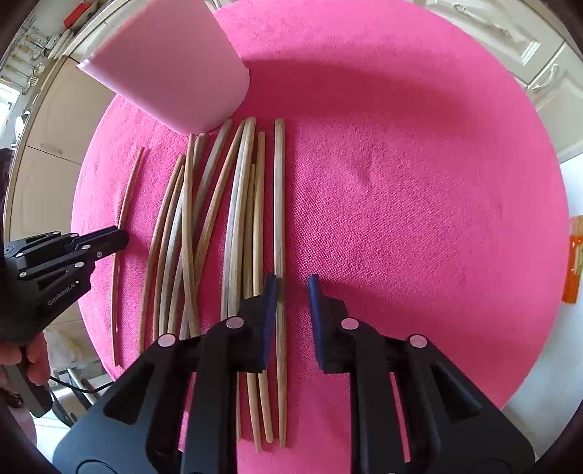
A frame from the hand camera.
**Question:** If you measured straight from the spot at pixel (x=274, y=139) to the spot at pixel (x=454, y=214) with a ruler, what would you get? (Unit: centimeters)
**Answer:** 13.4 cm

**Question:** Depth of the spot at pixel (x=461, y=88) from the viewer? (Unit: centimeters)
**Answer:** 12.3 cm

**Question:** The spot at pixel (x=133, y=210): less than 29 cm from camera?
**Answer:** yep

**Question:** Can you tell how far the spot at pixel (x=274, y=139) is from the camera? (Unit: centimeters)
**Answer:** 14.9 cm

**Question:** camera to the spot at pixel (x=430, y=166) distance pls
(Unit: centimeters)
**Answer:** 12.6 cm

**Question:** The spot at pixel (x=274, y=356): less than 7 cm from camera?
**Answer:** nope

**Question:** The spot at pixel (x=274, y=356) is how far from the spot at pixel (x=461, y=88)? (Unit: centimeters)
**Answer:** 26.0 cm

